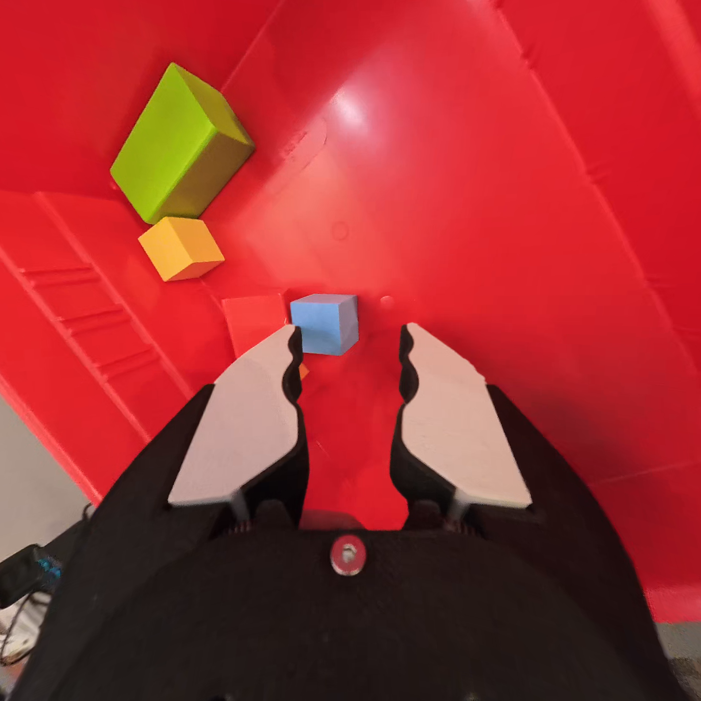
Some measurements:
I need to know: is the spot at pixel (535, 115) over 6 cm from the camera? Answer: Yes
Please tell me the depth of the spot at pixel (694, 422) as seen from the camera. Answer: The spot at pixel (694, 422) sits about 12.6 cm away.
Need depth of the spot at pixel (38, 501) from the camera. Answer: Close to 41.4 cm.
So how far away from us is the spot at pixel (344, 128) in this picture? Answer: About 13.2 cm.
